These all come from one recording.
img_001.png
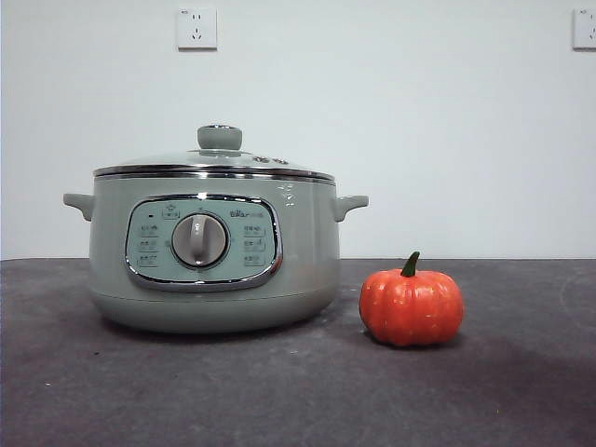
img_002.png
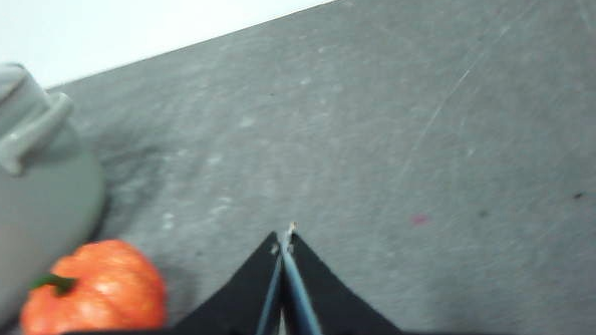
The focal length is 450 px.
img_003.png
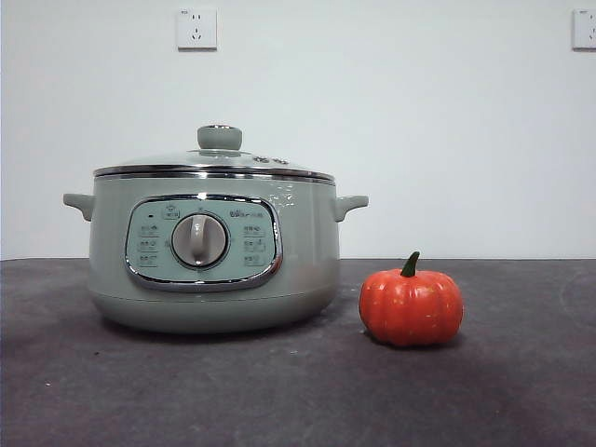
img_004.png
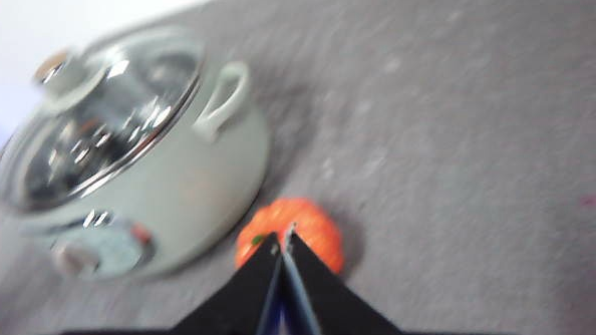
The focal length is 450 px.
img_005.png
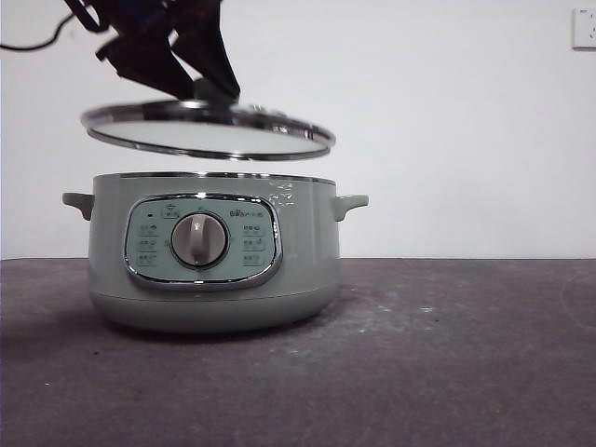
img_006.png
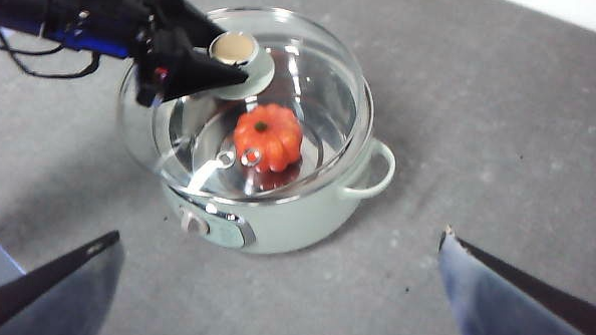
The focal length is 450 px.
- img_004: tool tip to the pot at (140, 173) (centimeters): 24
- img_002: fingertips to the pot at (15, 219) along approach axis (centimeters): 16
